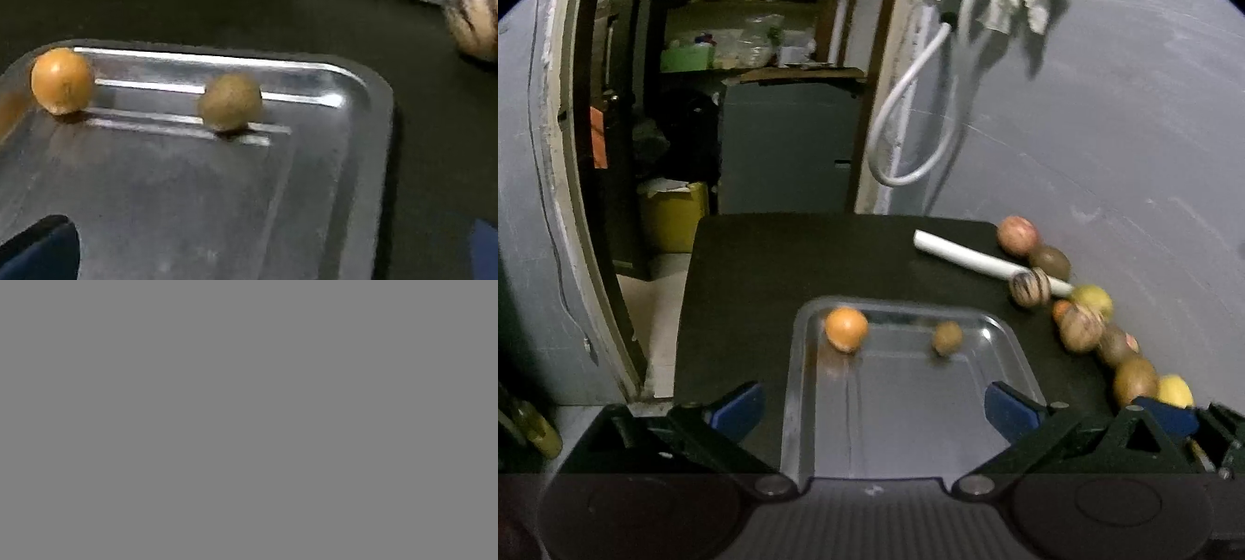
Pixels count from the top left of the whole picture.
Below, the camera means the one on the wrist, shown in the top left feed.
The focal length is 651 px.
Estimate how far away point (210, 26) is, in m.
0.39
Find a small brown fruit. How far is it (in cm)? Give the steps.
Pixel: (230, 103)
Edges: (198, 105), (261, 105)
Size in the image = 261 − 198 = 63 px
True size ≈ 2.9 cm
Depth = focal length × true size ÷ size in the image = 651 × 2.9 ÷ 63 = 30.0 cm
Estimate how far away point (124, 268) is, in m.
0.24
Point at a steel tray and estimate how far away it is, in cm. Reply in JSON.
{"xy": [183, 275], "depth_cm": 23.7}
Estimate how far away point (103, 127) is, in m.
0.32
